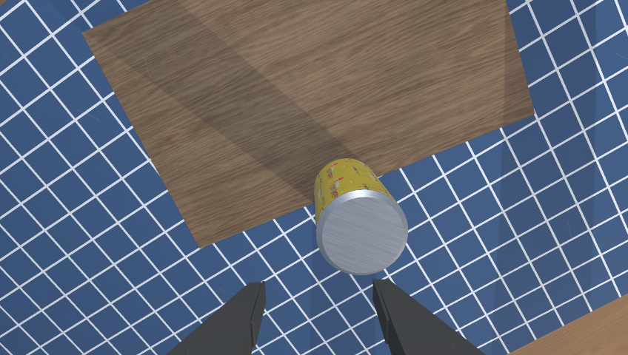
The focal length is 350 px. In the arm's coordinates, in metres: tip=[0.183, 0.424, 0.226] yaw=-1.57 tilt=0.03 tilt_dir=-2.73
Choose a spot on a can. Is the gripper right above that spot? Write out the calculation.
Can: at (357, 219)
Spot straight below the gripper: (312, 170)
Offset right in the image ~ 0.029 m
Offset up in the image ~ -0.008 m
Image right, in the arm's axes = (cos(yaw), sin(yaw)) = (cos(-1.57), sin(-1.57)) = (0.001, -1.000)
Image up, in the arm's axes = (-sin(yaw), cos(yaw)) = (1.000, 0.001)
Move = offset right * image right + offset up * image up = 0.029 * (0.001, -1.000) + (-0.008) * (1.000, 0.001) = (-0.008, -0.029) m
Goal = tip + move = (0.183, 0.424) + (-0.008, -0.029) = (0.175, 0.395) m
Length of the move = sqrt((-0.008)**2 + (-0.029)**2) = 0.030 m
Lined up (within 0.02 m)? 0.030 >= 0.02, so no
